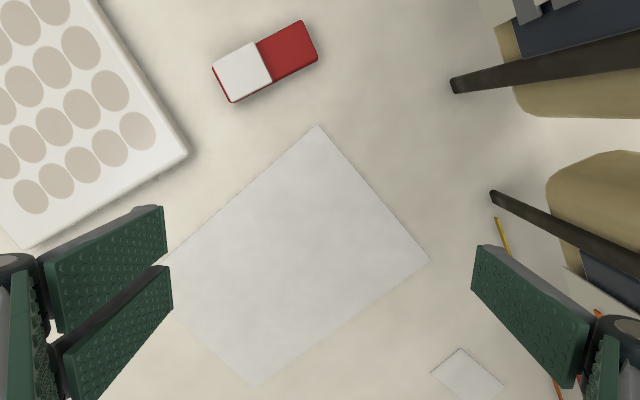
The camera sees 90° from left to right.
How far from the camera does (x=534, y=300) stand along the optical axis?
0.125 m

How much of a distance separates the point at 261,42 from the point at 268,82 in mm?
49

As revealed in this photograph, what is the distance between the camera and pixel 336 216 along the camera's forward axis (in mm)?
474

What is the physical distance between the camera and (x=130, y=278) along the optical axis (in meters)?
0.139

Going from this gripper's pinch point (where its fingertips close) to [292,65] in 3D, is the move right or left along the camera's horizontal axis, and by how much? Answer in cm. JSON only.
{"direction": "left", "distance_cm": 3.5}

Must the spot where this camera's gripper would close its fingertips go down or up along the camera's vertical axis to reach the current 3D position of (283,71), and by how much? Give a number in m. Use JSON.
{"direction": "up", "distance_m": 0.197}

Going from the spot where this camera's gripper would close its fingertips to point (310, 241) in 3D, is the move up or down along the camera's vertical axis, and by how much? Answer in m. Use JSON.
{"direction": "down", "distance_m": 0.029}

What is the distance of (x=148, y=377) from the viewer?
557 mm

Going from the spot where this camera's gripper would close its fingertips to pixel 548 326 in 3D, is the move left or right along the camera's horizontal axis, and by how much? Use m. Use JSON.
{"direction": "right", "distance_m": 0.084}

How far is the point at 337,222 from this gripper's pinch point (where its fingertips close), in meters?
0.305

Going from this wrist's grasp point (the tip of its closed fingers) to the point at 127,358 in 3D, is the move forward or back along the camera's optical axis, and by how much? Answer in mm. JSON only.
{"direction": "back", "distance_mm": 34}

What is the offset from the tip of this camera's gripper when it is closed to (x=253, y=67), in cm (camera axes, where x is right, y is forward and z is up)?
(-8.3, 22.5, 19.9)

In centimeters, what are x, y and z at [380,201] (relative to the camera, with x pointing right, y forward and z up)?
(8.9, 46.7, -0.2)

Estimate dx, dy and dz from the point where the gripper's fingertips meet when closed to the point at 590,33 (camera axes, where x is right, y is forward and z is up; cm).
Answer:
(16.7, 2.5, 13.7)

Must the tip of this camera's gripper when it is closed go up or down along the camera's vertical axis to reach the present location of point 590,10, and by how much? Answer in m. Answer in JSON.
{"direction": "up", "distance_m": 0.147}

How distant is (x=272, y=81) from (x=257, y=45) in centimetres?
4.6

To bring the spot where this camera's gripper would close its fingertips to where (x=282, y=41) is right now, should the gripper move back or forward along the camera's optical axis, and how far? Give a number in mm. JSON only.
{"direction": "forward", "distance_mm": 224}

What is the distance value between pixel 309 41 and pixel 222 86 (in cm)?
12.4

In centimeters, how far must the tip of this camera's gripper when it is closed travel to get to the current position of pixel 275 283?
35.3

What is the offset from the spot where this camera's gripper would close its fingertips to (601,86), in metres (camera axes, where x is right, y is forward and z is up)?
(0.191, 0.045, 0.111)
